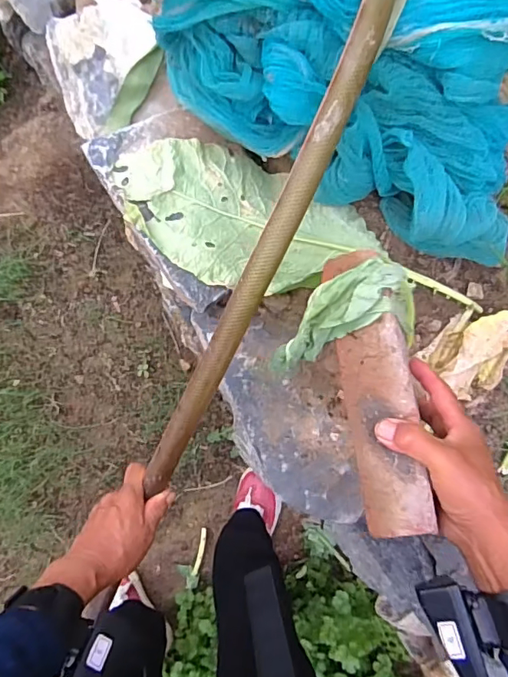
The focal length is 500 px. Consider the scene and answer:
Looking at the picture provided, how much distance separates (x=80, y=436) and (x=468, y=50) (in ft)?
3.646

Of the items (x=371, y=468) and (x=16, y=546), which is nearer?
(x=371, y=468)

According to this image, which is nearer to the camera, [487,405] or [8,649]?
[8,649]

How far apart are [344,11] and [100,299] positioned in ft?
3.048

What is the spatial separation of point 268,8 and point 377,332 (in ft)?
1.033

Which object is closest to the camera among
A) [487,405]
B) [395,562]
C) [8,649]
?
[8,649]

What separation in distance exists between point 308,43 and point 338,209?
0.185 metres

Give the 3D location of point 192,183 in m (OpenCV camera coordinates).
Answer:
(-0.070, -0.176, 0.568)

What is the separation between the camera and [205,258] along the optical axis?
52.6 cm

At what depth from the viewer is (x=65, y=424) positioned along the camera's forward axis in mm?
1216

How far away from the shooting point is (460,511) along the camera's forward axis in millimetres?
365

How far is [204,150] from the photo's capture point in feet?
1.921

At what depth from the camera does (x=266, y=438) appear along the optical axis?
57.4 cm

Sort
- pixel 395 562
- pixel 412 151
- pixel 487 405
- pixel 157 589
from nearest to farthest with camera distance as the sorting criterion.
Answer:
pixel 412 151 → pixel 487 405 → pixel 395 562 → pixel 157 589

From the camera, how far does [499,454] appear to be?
58.2cm

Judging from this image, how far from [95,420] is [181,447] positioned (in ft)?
2.564

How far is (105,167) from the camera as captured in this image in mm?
553

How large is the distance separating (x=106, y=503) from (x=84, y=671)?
0.501 ft

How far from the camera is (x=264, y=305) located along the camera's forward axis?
1.899ft

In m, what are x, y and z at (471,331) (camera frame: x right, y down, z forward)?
(0.245, -0.007, 0.561)

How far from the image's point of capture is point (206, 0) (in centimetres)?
45.3

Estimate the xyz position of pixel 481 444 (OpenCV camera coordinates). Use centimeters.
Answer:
(17.7, 8.3, 38.7)

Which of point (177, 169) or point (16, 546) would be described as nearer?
point (177, 169)
